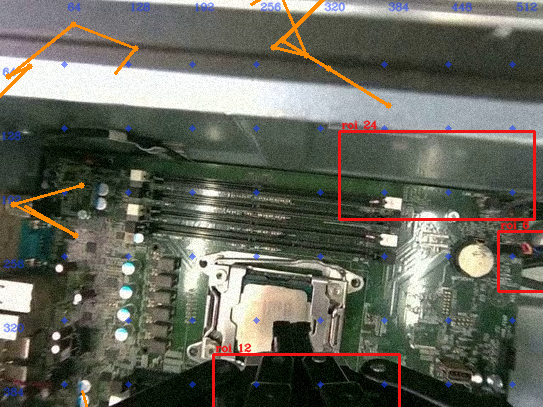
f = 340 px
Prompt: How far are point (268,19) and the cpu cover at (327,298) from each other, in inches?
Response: Roughly 6.6 inches.

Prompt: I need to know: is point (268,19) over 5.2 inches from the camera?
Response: No.

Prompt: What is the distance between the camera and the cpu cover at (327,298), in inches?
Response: 7.8 inches.

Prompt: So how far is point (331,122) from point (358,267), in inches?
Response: I get 6.3 inches.

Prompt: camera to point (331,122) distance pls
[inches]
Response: 2.3 inches, roughly.

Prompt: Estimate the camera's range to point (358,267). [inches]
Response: I'd estimate 8.0 inches.

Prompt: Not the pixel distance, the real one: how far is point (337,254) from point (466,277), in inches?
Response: Around 3.1 inches, point to point.

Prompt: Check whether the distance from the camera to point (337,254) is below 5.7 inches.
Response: No.

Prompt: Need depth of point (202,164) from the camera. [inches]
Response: Roughly 8.3 inches from the viewpoint.

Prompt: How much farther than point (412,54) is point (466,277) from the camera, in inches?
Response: Point (466,277) is 5.6 inches farther back.

